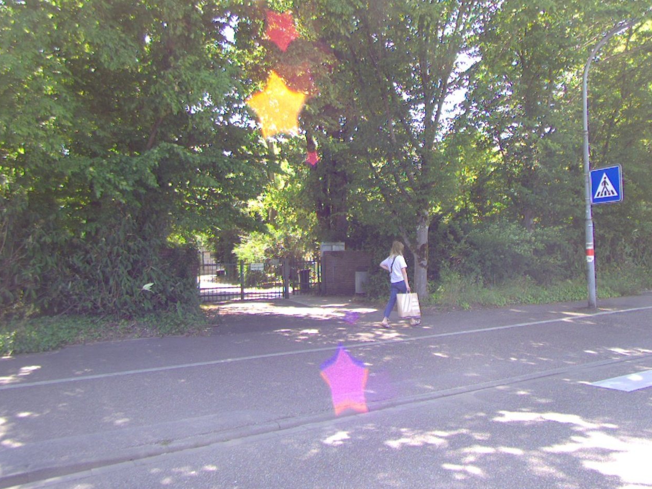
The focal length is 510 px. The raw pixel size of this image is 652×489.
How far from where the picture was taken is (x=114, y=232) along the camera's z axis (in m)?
9.06

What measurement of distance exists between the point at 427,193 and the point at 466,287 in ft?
8.16

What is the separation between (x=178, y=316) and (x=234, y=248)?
20.4m

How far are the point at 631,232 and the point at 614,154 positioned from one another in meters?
2.53

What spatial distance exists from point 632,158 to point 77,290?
1923cm

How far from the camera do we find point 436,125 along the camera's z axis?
13.7 meters

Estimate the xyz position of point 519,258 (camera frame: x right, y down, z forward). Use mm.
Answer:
(5274, 352, 13872)

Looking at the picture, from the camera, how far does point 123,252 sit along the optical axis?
9.51m

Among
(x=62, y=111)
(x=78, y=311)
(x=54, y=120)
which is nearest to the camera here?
(x=62, y=111)

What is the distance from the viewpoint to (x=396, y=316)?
941cm

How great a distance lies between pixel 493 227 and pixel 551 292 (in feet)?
7.17

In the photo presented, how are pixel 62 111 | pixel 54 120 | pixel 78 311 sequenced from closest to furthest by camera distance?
pixel 62 111
pixel 54 120
pixel 78 311

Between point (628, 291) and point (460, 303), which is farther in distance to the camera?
point (628, 291)

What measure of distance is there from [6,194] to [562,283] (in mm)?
13327

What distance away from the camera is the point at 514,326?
9486 mm

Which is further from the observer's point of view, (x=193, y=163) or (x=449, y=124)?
(x=449, y=124)

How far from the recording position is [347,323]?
10009 millimetres

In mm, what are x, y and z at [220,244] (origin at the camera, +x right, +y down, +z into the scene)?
(-8041, -7, 39125)

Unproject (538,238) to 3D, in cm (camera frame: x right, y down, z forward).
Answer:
(575, -17, 1380)

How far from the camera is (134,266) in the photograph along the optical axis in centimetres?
940

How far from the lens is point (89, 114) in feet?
36.4

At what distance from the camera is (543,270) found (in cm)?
1427

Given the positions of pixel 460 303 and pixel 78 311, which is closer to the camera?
pixel 78 311
